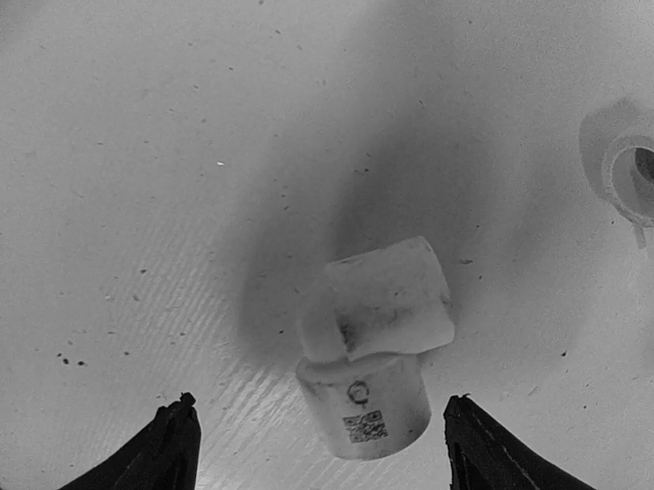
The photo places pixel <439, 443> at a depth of 4.9 in.
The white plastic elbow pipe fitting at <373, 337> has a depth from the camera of 4.0 in.
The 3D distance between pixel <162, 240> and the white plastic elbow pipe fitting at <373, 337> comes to 3.4 in.
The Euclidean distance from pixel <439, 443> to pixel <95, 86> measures 8.4 in.
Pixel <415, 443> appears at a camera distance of 5.0 in.
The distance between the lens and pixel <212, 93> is 4.7 in.
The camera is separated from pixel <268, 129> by 4.7 in.
